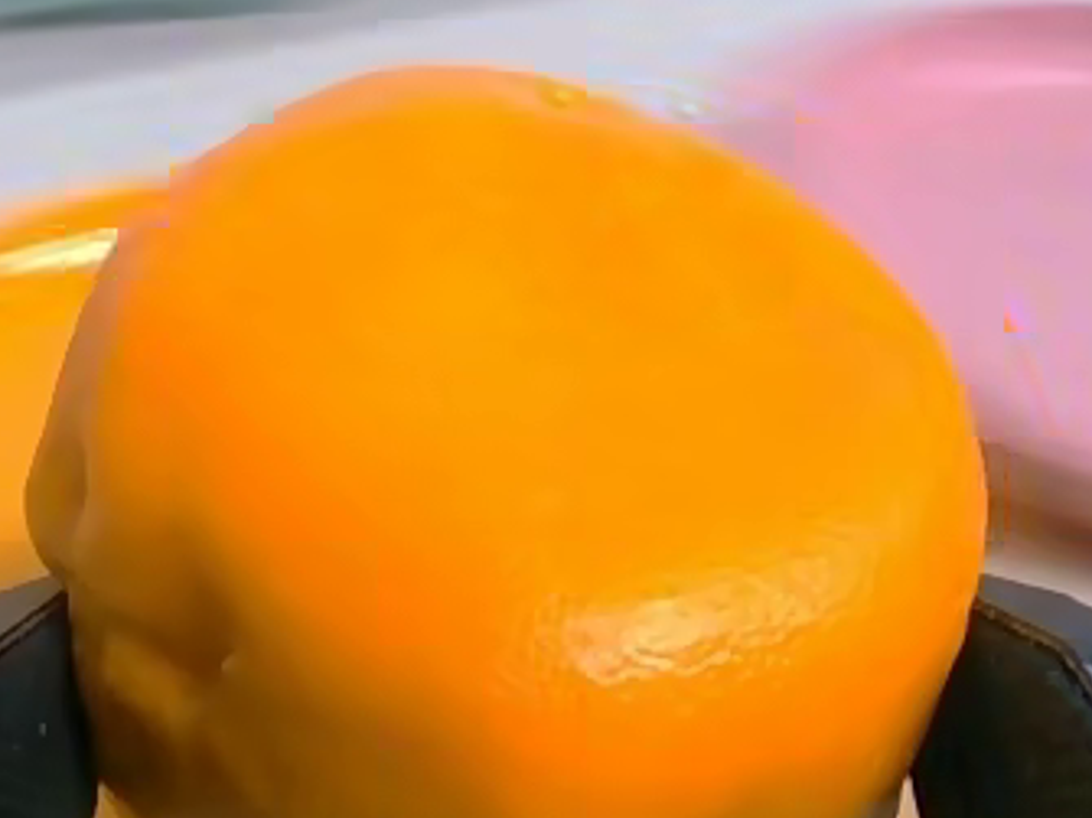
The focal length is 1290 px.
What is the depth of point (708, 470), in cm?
7.6
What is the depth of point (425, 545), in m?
0.071
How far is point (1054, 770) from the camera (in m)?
0.074
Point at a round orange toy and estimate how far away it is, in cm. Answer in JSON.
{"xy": [513, 490], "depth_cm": 7.3}
